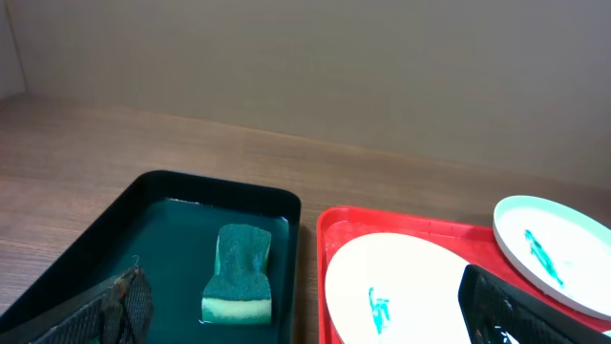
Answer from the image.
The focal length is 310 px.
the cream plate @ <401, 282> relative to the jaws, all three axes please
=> 10.0 cm right; 17.3 cm down; 16.9 cm forward
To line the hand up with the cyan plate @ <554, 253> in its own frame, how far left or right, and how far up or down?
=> 31.9 cm right; 19.4 cm down
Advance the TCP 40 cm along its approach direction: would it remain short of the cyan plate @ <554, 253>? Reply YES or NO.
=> NO
